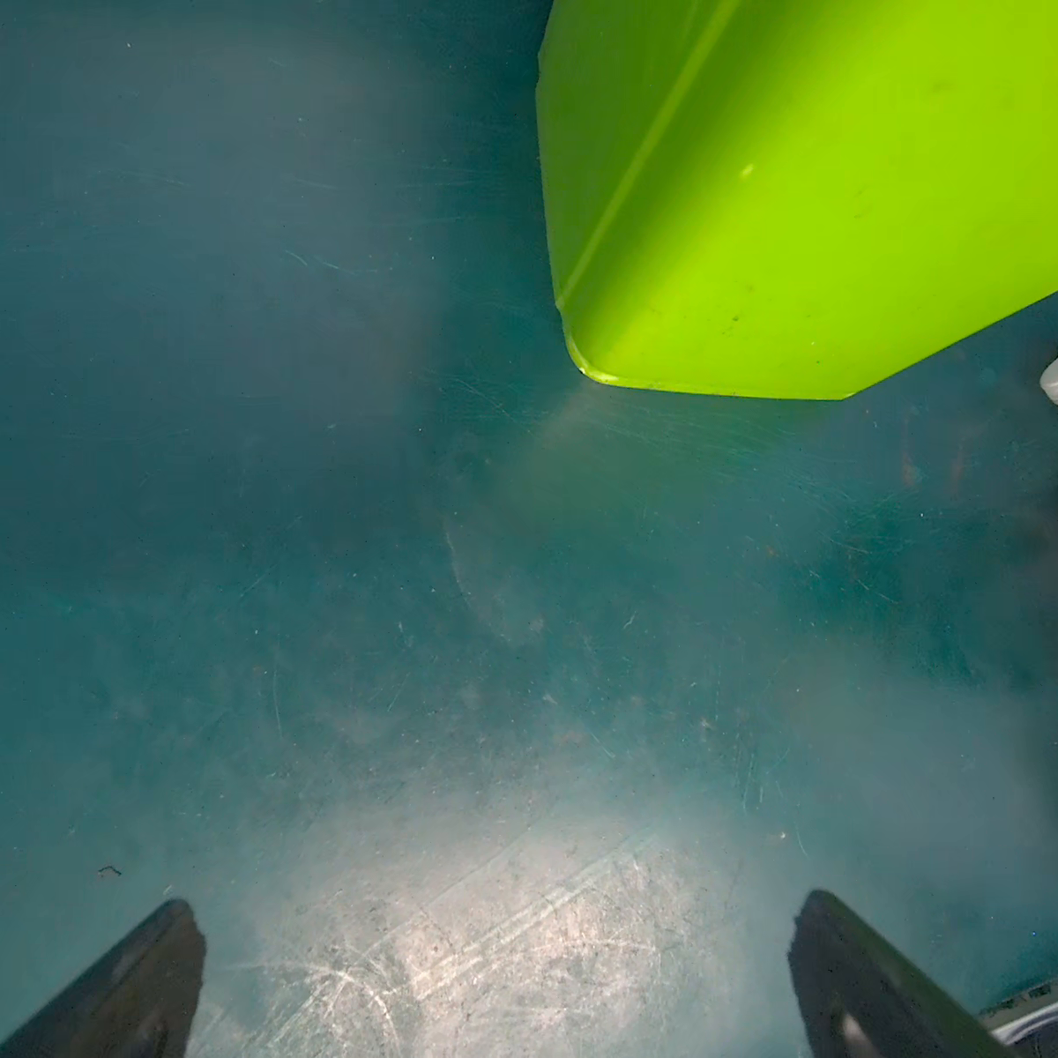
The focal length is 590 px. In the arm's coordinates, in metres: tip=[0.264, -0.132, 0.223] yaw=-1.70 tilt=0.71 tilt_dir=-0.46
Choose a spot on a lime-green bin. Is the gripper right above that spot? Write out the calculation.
Lime-green bin: pixel (826, 178)
Where the gripper would land: (376, 770)
Error right in the image ≈ 0.134 m
Error up in the image ≈ 0.196 m
Image right, in the arm's axes = (cos(yaw), sin(yaw)) = (cos(-1.70), sin(-1.70)) = (-0.129, -0.992)
Image up, in the arm's axes = (-sin(yaw), cos(yaw)) = (0.992, -0.129)
Move = error right × image right + error up × image up = 0.134 × (-0.129, -0.992) + 0.196 × (0.992, -0.129) = (0.177, -0.158) m
Goal = tip + move = (0.264, -0.132) + (0.177, -0.158) = (0.441, -0.290) m
Distance to move = √(0.177² + (-0.158)²) = 0.237 m
Lined up (within 0.02 m)? 0.237 ≥ 0.02, so no
